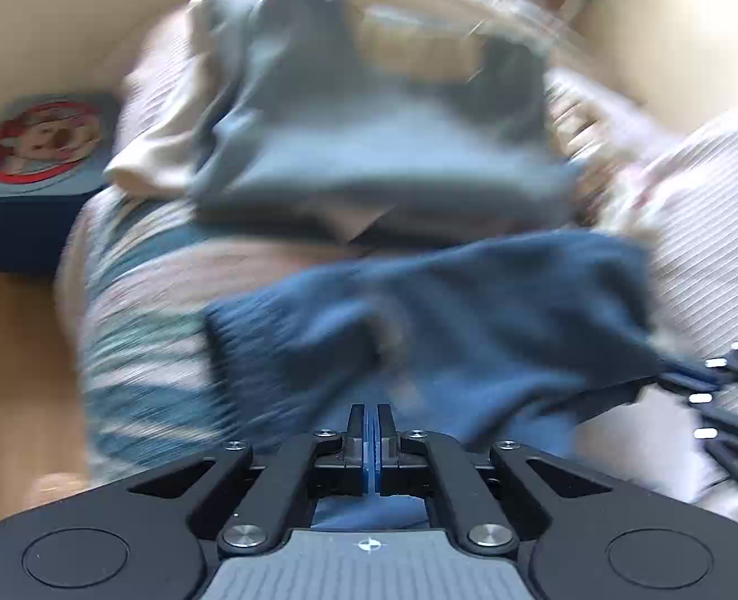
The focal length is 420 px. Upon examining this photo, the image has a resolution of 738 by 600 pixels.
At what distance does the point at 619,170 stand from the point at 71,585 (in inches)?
21.21

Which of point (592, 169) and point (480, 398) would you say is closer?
point (480, 398)

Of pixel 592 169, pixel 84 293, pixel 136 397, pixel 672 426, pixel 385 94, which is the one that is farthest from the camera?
pixel 592 169

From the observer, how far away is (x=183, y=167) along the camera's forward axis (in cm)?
24.0

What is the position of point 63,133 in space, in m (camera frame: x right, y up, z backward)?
(-0.428, 0.240, -0.438)

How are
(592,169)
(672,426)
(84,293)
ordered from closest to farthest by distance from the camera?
(84,293) → (672,426) → (592,169)

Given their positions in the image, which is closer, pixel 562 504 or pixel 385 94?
pixel 562 504

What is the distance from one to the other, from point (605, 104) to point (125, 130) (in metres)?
0.671

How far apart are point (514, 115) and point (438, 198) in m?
0.121

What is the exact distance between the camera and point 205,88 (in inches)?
9.86

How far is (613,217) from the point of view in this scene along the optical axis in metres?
0.372

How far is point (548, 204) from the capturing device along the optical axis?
0.301 m

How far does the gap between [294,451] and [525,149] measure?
1.006 feet

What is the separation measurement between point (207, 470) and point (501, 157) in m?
0.293

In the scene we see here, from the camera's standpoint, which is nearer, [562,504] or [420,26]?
[562,504]

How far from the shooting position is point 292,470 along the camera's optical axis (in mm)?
81

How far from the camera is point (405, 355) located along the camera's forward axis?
19.9 centimetres

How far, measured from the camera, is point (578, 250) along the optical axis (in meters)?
0.227

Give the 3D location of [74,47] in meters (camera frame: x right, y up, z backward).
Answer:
(-0.442, 0.387, -0.424)

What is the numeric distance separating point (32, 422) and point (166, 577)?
0.592 meters

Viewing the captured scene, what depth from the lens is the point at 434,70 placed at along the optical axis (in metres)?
0.297

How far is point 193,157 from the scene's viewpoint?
23.9cm

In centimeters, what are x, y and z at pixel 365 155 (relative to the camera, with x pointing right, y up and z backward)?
(-0.2, 9.1, -25.3)
